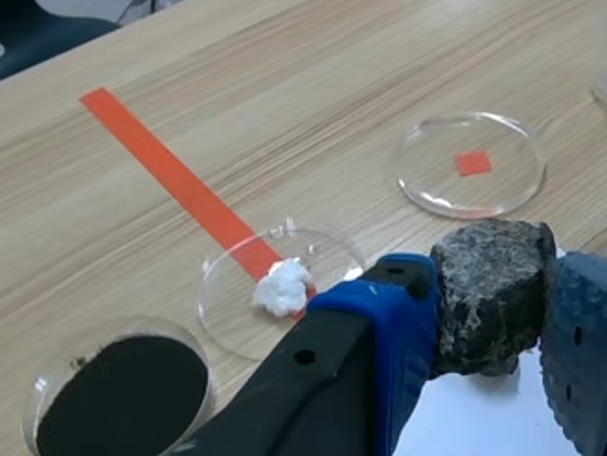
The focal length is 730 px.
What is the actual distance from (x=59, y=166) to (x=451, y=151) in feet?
0.815

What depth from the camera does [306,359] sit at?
10.7 centimetres

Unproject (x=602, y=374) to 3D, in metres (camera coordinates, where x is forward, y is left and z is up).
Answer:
(0.118, -0.052, -0.025)

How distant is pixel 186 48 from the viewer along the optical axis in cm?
56.7

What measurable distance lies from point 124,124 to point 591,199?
30.9cm

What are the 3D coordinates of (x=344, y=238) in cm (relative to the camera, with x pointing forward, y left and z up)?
(41.2, -2.4, -0.6)

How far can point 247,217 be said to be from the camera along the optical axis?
43.3 cm

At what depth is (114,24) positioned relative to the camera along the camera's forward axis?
1.178 m

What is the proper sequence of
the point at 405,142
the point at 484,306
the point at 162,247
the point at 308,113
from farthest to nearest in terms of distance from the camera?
the point at 308,113 → the point at 405,142 → the point at 162,247 → the point at 484,306

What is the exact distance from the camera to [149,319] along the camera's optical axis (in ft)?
1.281

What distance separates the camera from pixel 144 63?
559 millimetres

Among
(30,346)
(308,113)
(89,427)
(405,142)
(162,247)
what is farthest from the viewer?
(308,113)

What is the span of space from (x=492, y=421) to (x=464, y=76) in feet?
0.886

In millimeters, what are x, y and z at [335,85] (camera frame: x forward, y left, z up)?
(512, -24, 98)

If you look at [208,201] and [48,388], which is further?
[208,201]

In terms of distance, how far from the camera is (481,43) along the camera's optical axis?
527mm

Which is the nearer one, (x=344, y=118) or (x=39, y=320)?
(x=39, y=320)

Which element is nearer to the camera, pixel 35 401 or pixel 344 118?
pixel 35 401

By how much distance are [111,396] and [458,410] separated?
166mm

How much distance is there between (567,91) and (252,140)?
21.3 centimetres

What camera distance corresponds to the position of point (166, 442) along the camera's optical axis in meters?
0.333

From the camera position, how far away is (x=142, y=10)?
194.0cm

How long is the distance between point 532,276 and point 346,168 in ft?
1.029
